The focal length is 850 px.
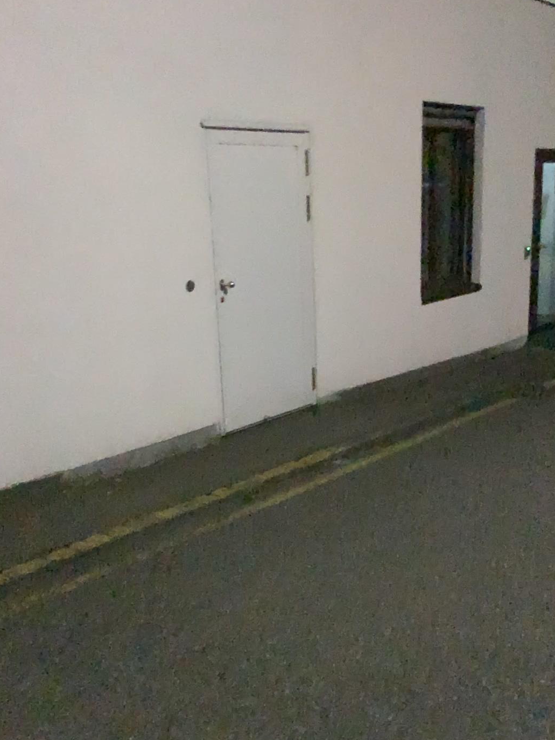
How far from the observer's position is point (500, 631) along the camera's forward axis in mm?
3163

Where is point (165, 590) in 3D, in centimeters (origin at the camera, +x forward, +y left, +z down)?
(371, 49, 97)

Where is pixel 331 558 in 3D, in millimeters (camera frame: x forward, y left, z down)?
(3988, -254, 890)

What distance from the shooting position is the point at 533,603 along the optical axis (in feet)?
11.1

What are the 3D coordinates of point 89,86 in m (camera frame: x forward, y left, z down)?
(4.85, 1.05, -1.58)

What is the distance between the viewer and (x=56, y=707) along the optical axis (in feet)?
9.17

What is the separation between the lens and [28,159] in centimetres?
457

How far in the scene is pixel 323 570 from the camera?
12.6 feet

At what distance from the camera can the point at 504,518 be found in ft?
14.4

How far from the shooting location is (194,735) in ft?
8.49

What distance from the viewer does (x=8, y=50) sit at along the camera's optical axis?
174 inches

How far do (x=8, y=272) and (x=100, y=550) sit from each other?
5.03 ft

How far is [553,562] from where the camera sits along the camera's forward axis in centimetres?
378

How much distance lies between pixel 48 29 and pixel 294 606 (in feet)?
10.7
